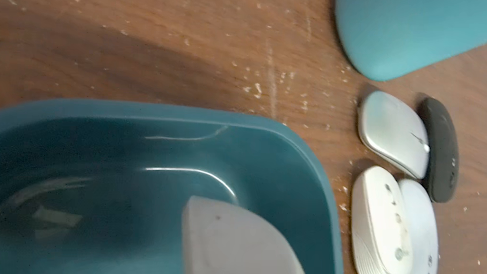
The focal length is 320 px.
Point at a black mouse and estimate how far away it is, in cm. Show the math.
Location: (441, 179)
Edges: (435, 99), (442, 202)
Size in pixels = √((442 − 435)² + (202 − 99)²) = 103 px
Real size ≈ 10.6 cm
Distance = focal length × real size / size in pixels = 320 × 10.6 / 103 = 32.9 cm
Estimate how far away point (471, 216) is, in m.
0.42
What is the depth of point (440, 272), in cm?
35.4
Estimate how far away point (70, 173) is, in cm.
14.2
